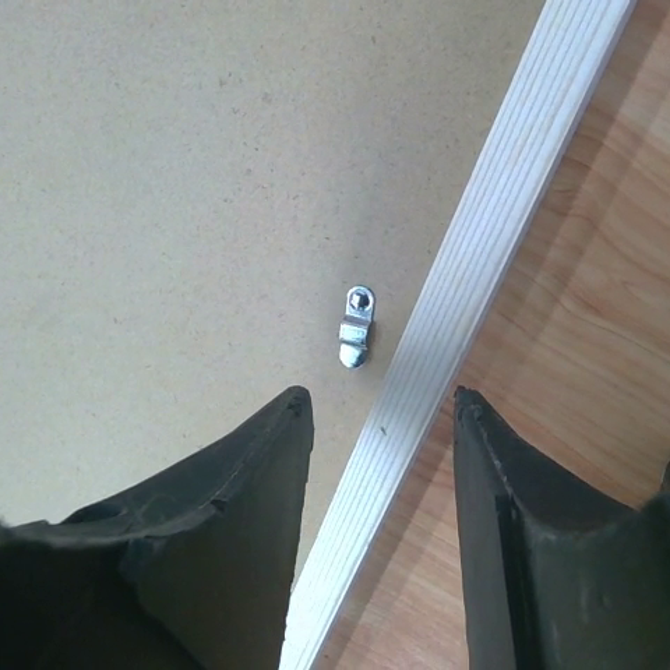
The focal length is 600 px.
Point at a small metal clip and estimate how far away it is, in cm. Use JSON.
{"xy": [362, 300], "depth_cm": 16.4}
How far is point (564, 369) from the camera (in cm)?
16.0
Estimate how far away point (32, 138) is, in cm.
17.9
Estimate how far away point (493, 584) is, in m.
0.074
